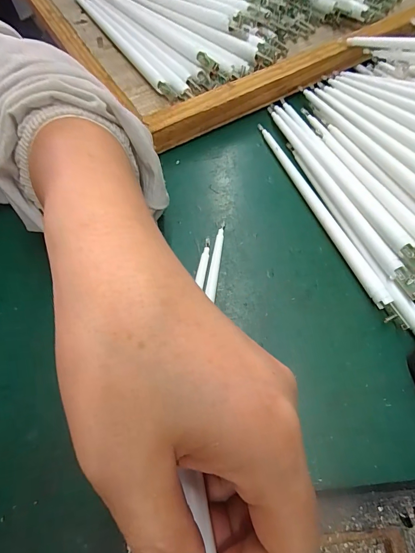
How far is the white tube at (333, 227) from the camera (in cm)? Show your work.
Edges: (258, 126), (387, 306)
Actual size ≈ 17.1 cm
Size in the image = √((387 - 258)² + (306 - 126)²) = 221 px
Focal length ≈ 310 px
Distance = focal length × actual size / size in the image = 310 × 17.1 / 221 = 24.0 cm
